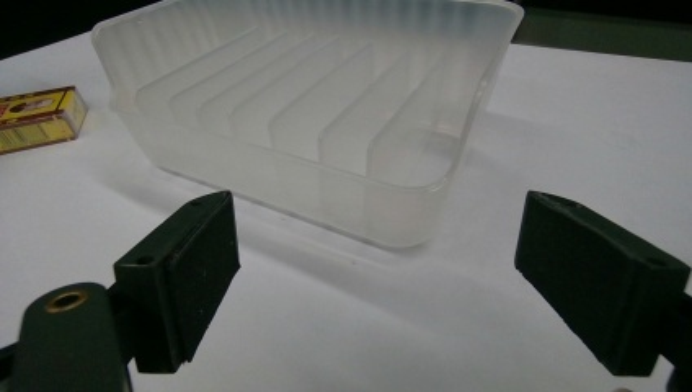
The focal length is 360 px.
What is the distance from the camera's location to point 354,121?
19.0 centimetres

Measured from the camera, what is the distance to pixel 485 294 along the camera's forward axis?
17.1 centimetres

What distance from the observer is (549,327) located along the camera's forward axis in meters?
0.16

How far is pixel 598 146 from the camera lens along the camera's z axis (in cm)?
25.4

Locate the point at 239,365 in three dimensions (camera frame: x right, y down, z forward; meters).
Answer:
(-0.046, 0.073, 0.152)

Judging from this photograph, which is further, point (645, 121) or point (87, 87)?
point (87, 87)

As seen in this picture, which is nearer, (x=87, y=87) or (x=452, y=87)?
(x=452, y=87)

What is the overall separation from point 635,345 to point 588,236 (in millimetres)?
22

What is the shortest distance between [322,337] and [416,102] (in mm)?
134

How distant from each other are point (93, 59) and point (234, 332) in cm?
43.4

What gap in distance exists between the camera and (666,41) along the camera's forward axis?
1326 millimetres

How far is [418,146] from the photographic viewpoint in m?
0.24

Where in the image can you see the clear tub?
[327, 115]

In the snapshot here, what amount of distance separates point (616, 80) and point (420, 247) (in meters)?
0.28

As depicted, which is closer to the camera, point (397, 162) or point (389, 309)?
point (389, 309)

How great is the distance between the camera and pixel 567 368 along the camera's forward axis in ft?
0.47

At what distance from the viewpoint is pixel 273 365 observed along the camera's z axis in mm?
152

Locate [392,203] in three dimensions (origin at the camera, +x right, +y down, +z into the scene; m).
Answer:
(0.021, 0.003, 0.160)
